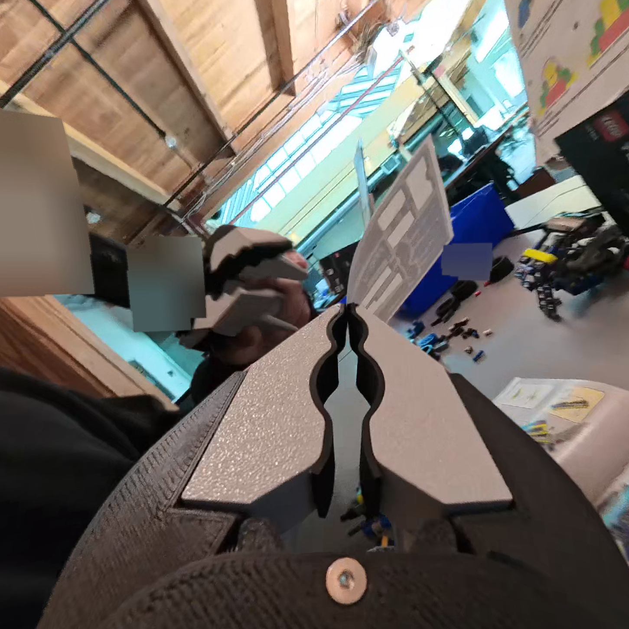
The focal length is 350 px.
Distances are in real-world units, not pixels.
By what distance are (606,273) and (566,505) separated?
354mm

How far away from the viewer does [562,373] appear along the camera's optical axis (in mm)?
263

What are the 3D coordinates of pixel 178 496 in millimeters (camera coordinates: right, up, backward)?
(-24, -34, -65)

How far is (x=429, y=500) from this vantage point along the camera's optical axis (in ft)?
0.20

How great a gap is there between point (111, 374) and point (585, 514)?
110.0cm

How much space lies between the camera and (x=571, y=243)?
1.026ft

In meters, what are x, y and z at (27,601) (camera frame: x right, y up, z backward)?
(-0.153, -0.157, -0.194)

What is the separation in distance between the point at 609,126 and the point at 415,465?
30.2cm

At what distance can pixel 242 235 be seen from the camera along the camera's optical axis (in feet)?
0.75

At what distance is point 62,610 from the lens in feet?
0.17

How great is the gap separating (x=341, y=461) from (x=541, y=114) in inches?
20.09

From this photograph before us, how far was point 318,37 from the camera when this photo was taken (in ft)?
16.48

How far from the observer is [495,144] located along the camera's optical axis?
10.067ft

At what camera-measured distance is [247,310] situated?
208mm

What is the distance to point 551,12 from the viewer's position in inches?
15.18

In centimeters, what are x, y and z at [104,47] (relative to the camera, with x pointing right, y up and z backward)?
(-164.9, 212.0, -316.2)

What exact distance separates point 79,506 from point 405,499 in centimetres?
28.3

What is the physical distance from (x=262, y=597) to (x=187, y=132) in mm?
5486
